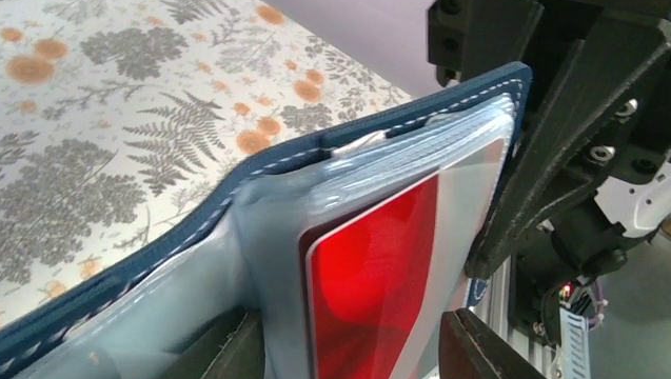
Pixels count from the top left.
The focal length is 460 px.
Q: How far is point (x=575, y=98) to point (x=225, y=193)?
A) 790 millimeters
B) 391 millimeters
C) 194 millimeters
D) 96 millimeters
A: D)
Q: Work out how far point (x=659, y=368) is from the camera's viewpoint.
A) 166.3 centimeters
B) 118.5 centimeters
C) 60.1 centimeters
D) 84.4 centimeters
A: C)
